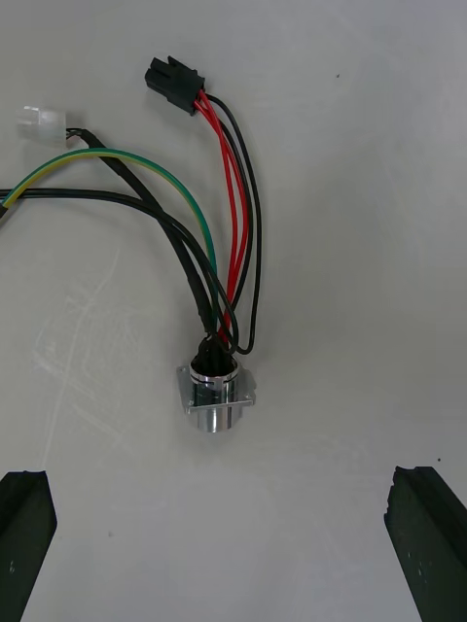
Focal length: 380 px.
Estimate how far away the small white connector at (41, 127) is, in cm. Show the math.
Physical size ≈ 1.5 cm
Opposite edges: (39, 142), (45, 109)
Size in pixels = √((45 − 39)² + (142 − 109)²) = 34 px
Distance = focal length × physical size ÷ size in pixels = 380 × 1.5 ÷ 34 = 16.8 cm
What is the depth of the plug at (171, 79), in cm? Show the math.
Physical size ≈ 2.4 cm
Opposite edges: (149, 67), (198, 95)
Size in pixels = √((198 − 149)² + (95 − 67)²) = 56 px
Distance = focal length × physical size ÷ size in pixels = 380 × 2.4 ÷ 56 = 16.3 cm
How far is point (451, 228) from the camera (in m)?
0.188
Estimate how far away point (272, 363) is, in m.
0.185
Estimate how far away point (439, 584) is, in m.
0.079
